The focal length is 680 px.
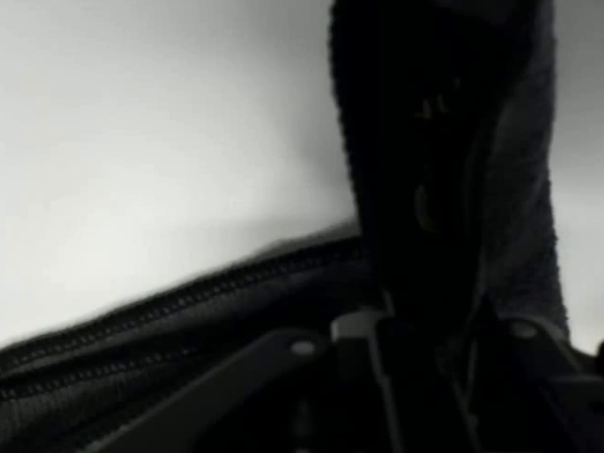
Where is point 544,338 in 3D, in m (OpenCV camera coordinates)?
(0.045, 0.021, 0.127)

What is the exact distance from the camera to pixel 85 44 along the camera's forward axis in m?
0.178

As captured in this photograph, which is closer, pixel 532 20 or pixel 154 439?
pixel 154 439

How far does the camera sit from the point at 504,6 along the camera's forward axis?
0.517 ft

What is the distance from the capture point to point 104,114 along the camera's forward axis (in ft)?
0.597

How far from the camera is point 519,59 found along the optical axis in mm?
155

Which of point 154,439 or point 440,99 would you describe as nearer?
point 154,439

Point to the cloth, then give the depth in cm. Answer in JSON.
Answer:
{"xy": [140, 326], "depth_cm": 19.4}

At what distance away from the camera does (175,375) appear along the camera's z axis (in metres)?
0.195

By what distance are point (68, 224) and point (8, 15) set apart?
0.187 feet

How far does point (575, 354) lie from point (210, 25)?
0.117m

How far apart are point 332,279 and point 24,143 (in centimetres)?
9.1

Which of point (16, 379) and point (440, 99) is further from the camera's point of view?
point (16, 379)

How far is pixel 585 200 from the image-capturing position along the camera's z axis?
190 mm

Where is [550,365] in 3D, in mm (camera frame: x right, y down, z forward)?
(42, 23, 116)

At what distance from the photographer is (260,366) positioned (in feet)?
0.376

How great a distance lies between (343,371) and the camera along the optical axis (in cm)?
12.3

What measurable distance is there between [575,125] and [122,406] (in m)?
0.148
